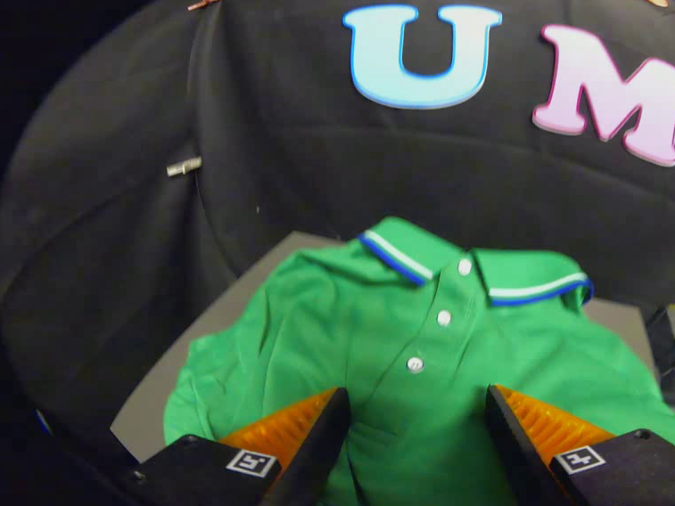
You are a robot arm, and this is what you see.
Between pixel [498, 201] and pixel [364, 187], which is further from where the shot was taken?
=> Pixel [364, 187].
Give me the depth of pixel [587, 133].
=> 0.432 m.
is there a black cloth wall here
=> Yes.
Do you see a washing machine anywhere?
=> No.
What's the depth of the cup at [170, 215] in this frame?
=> Not in view.
